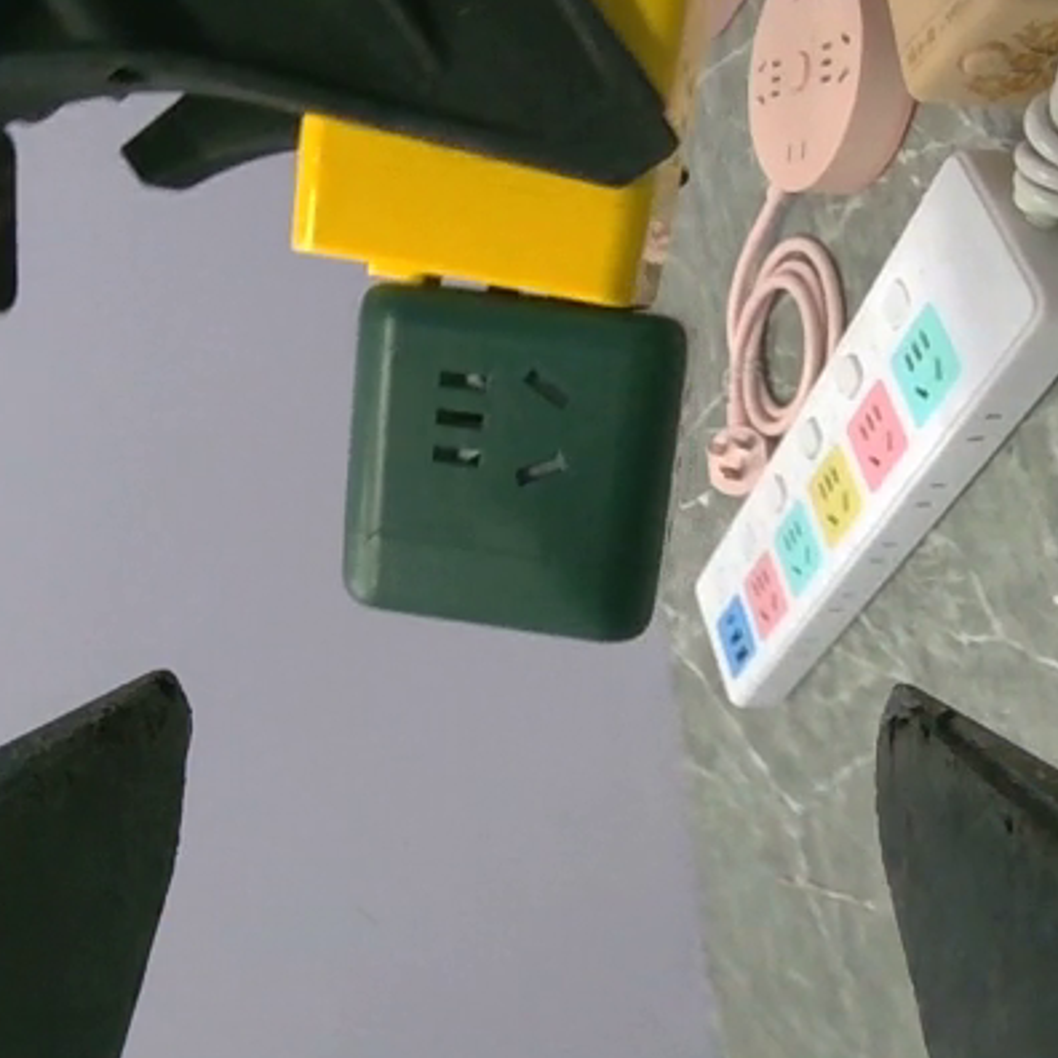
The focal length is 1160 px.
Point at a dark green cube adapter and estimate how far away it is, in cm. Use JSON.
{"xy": [514, 388], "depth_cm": 19.3}
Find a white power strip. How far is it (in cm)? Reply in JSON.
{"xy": [987, 303], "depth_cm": 38.8}
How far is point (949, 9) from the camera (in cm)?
35.1
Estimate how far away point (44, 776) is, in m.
0.11
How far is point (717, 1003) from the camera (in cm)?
73.3
